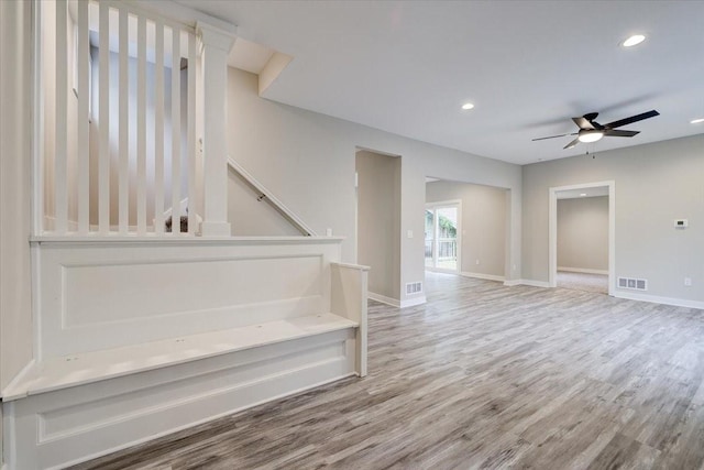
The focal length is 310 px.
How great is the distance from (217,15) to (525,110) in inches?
145

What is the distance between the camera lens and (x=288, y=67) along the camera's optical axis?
3.08 meters

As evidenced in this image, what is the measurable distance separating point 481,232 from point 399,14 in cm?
700

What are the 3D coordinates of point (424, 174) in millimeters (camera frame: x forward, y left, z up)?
(5426, -1257, 1056)

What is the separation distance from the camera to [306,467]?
1.56 m

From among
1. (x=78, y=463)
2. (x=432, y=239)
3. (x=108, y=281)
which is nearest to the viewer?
(x=78, y=463)

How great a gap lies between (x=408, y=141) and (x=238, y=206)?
306cm

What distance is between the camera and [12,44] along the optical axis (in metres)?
1.50

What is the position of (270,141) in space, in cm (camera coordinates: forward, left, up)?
(379, 100, 114)

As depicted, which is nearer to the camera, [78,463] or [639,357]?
[78,463]

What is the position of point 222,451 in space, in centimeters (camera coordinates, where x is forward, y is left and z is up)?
(166, 69, -116)

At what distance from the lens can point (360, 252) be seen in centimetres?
596

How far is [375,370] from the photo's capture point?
2.65 meters

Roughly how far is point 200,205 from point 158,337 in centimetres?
135

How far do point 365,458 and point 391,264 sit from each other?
12.2 feet

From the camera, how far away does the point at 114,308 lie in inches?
74.9

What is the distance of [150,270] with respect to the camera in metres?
2.00

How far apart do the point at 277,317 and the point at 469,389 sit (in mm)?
1582

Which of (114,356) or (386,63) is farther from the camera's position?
(386,63)

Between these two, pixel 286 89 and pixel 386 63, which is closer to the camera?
pixel 386 63

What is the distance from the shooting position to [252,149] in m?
3.67

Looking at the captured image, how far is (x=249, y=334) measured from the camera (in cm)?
218

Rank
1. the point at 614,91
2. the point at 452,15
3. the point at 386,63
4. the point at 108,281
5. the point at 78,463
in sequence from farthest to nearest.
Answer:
1. the point at 614,91
2. the point at 386,63
3. the point at 452,15
4. the point at 108,281
5. the point at 78,463
